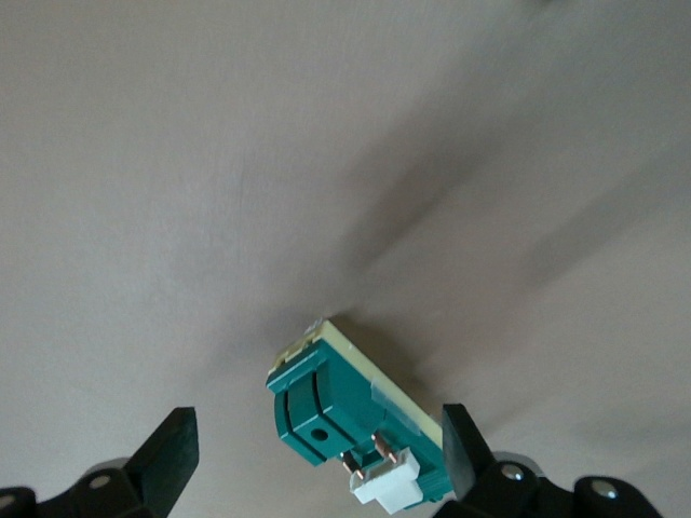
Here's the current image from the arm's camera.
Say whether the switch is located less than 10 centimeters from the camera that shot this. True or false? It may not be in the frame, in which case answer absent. False
